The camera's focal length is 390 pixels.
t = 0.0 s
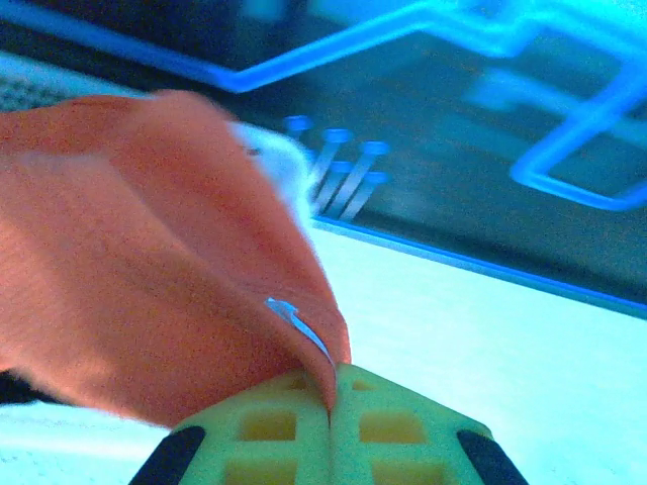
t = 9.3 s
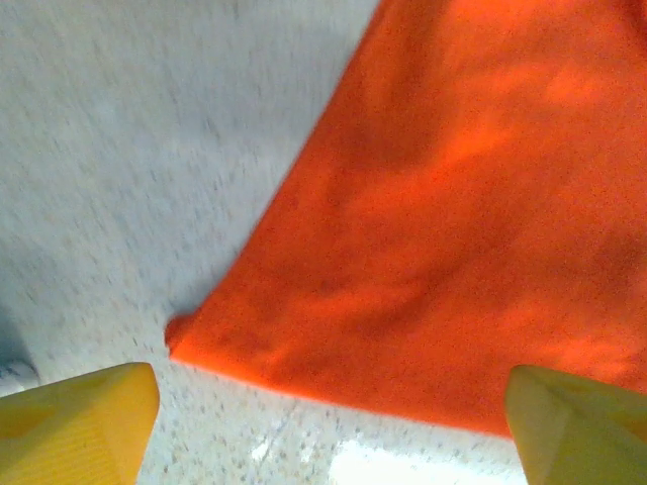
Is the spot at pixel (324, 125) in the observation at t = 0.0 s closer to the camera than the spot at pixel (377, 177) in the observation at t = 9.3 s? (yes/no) No
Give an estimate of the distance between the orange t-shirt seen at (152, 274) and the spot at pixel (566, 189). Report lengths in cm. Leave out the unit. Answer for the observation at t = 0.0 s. 39.6
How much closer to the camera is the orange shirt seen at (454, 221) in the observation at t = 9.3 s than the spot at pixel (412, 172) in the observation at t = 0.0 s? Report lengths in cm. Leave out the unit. 15.6
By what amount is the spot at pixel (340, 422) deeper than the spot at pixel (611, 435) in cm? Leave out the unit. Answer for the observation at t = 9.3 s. 17.7
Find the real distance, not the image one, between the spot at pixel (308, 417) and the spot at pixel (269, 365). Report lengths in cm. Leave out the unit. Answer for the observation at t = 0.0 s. 2.8
